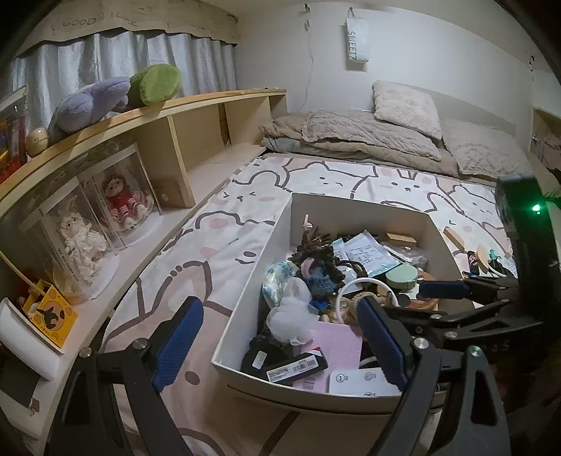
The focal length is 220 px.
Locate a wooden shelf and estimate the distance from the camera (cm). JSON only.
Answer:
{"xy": [182, 105], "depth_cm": 40.4}

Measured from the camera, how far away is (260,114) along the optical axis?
954 mm

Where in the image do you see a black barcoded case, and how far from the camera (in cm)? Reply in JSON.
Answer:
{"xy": [298, 367], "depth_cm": 18.3}

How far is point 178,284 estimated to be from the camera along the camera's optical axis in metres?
0.342

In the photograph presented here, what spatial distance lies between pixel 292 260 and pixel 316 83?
125.2cm

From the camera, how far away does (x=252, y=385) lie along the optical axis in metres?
0.145

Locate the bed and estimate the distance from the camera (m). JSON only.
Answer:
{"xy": [217, 253], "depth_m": 0.404}

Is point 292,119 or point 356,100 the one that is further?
point 356,100

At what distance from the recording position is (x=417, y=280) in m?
0.263

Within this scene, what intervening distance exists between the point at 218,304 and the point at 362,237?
10.31 inches

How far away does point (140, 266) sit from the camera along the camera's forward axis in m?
0.372

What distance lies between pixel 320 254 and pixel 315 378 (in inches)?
6.02

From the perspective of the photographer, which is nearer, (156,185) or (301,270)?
(301,270)

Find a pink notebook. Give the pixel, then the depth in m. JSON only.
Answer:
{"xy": [337, 344], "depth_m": 0.203}

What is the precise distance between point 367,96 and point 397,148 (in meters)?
0.513

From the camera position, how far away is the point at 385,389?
16.0 cm

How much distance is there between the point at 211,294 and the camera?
328 mm

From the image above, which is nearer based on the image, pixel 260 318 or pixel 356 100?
pixel 260 318

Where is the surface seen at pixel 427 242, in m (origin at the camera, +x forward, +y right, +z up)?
(0.316, 0.265, -0.004)

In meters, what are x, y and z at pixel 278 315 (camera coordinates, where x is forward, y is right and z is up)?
(0.203, 0.001, -0.074)

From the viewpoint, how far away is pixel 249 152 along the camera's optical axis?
91.0cm
